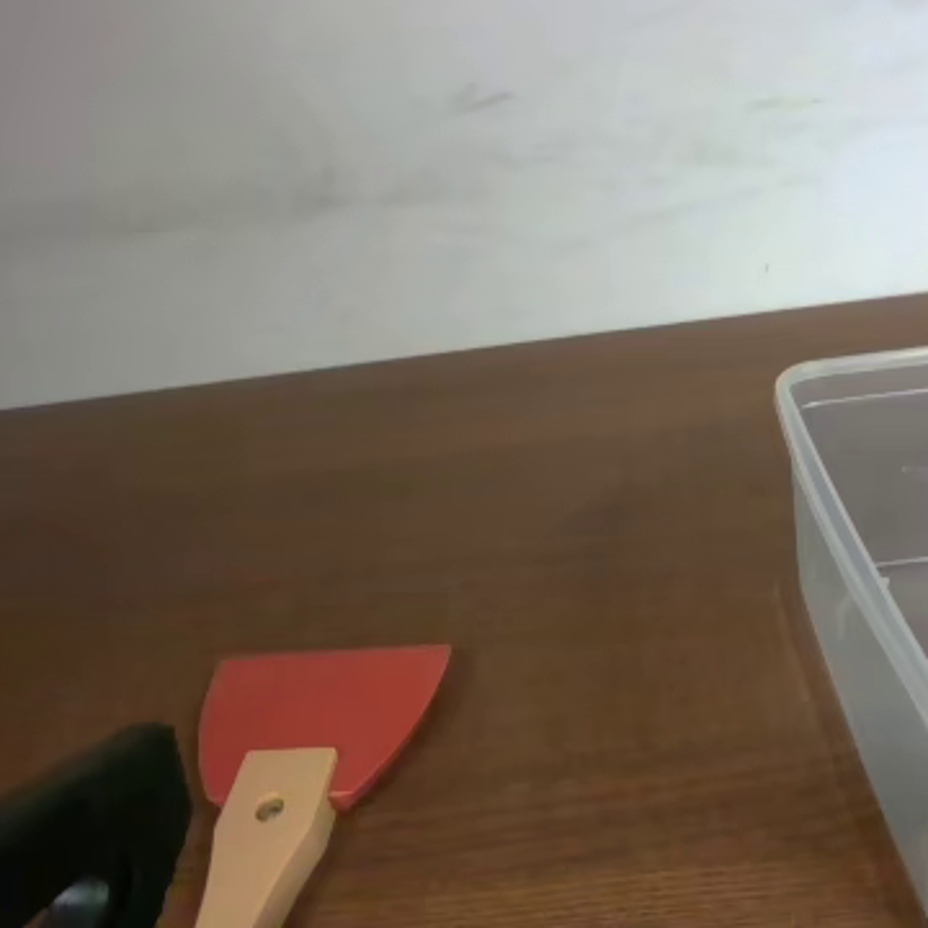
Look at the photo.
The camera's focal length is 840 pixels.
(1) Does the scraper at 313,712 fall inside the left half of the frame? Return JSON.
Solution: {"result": "yes"}
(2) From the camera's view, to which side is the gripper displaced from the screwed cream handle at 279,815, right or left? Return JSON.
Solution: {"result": "right"}
